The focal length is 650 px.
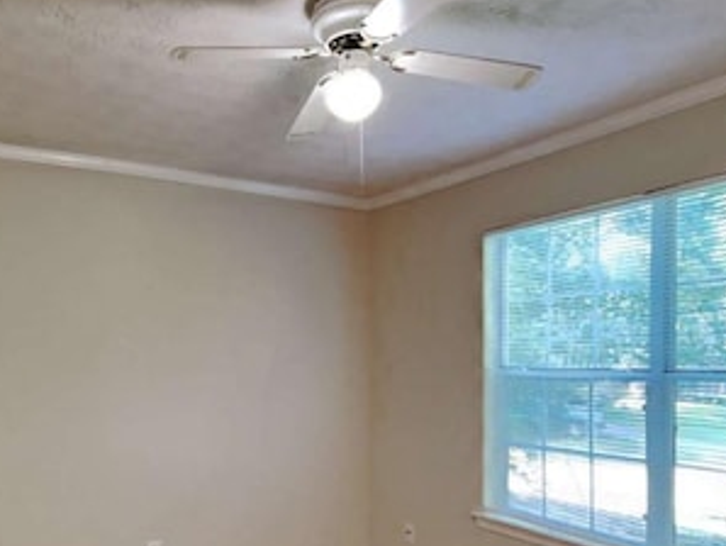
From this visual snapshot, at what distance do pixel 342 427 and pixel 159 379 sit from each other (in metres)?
1.26

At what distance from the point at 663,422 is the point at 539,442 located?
1.98ft

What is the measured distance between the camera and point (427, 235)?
3.92 metres

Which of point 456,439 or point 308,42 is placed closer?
point 308,42

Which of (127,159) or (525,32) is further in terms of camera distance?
(127,159)

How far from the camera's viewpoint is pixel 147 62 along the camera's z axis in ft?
7.29

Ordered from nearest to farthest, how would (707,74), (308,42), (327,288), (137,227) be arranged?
1. (308,42)
2. (707,74)
3. (137,227)
4. (327,288)

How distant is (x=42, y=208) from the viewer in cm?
293

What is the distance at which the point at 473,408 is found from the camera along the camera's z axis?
3.52m

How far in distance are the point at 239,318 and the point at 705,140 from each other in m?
2.18

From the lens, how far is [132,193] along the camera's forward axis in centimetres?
325

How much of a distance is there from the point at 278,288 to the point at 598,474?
6.12 feet

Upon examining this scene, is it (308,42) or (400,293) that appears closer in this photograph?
(308,42)

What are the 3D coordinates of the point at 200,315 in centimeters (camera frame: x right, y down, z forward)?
(-90, 24, 343)

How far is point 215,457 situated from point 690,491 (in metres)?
2.14

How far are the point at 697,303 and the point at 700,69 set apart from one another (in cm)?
84

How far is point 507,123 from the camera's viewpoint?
311cm

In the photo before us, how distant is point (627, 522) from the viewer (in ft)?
9.61

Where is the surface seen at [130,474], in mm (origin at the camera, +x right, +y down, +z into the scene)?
(-1196, 1031, 3047)

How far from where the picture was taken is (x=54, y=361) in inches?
113

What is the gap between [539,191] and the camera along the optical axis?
11.1ft

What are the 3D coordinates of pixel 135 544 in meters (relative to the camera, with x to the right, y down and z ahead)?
(-1.17, 1.40, 3.01)

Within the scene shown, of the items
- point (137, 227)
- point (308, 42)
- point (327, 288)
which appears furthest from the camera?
point (327, 288)
